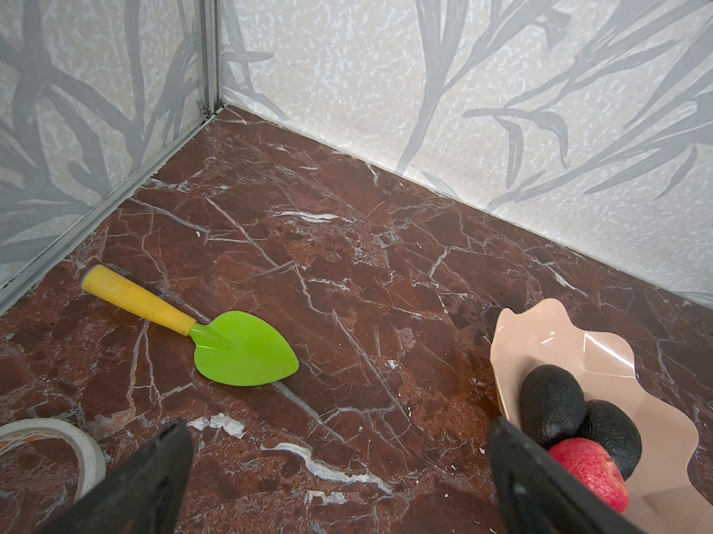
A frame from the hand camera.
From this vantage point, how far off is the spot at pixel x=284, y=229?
approximately 41.6 centimetres
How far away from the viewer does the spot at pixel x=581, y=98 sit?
approximately 49.6 centimetres
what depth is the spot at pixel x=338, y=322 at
approximately 36.1 centimetres
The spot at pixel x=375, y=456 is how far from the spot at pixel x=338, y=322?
approximately 13.5 centimetres
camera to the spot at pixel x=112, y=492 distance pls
approximately 6.2 centimetres
